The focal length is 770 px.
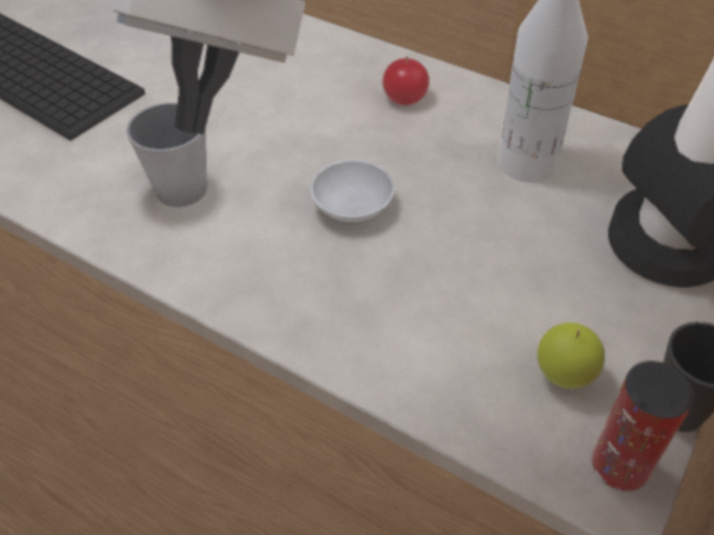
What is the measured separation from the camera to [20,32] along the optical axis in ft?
3.812

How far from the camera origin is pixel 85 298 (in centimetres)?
203.7

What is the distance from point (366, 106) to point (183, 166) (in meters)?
0.299

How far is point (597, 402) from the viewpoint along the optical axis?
0.746 m

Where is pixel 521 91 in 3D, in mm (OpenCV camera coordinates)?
(188, -201, 870)

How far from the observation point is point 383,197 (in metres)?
0.925

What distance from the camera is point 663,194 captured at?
78.3 centimetres

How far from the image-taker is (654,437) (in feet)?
2.001

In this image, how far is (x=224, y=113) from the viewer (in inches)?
41.52

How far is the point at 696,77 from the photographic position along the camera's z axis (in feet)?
7.430

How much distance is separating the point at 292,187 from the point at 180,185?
0.447 feet

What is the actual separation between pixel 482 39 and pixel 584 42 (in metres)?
2.112

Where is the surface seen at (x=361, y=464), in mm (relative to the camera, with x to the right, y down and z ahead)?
(10, 436, 1712)

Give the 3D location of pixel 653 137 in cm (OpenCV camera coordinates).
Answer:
(30.9, -13.5, 79.3)

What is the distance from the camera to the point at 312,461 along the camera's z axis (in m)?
1.718

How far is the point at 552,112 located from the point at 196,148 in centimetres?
40.9
